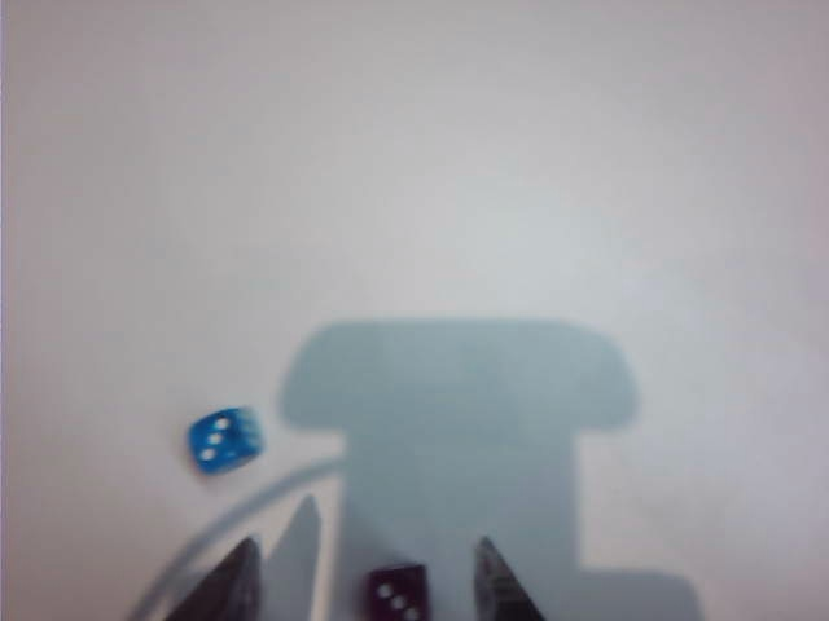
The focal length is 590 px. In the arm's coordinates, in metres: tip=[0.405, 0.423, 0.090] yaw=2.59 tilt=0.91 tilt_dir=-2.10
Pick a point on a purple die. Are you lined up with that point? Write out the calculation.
Purple die: pixel (398, 595)
Going straight down, the gripper lands at: (389, 536)
Offset right in the picture ~ 0.003 m
Offset up in the picture ~ -0.011 m
Picture right, in the arm's axes = (cos(yaw), sin(yaw)) = (cos(2.59), sin(2.59)) = (-0.852, 0.524)
Picture up, in the arm's axes = (-sin(yaw), cos(yaw)) = (-0.524, -0.852)
Move = offset right * picture right + offset up * picture up = 0.003 * (-0.852, 0.524) + (-0.011) * (-0.524, -0.852) = (0.003, 0.011) m
Goal = tip + move = (0.405, 0.423) + (0.003, 0.011) = (0.408, 0.434) m
Distance to move = sqrt(0.003**2 + 0.011**2) = 0.011 m
Lined up (within 0.02 m)? 0.011 < 0.02, so yes
